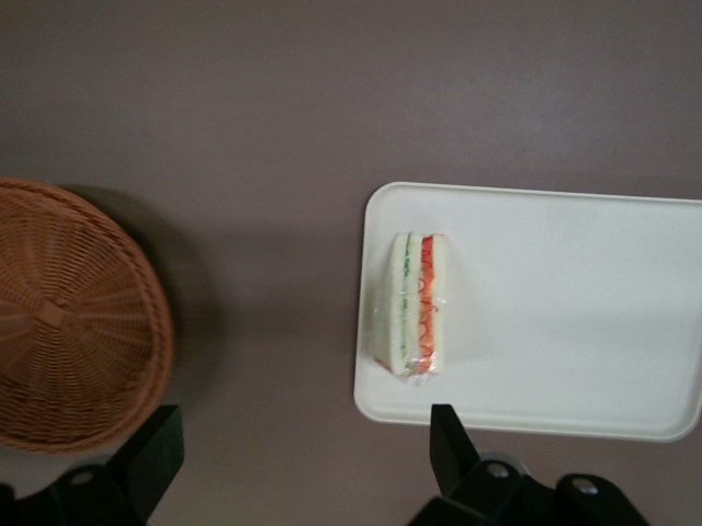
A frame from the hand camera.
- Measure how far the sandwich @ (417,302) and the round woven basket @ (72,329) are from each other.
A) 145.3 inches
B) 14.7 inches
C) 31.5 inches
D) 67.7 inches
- B)
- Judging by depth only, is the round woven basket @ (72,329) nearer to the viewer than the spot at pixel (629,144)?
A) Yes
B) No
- B)
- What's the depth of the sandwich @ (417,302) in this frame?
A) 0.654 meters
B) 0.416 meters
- B)
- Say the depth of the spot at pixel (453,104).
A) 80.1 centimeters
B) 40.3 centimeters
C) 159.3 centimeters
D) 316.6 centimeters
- B)
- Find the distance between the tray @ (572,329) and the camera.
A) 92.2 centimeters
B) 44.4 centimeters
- B)
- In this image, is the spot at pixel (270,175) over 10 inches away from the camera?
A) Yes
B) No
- A)
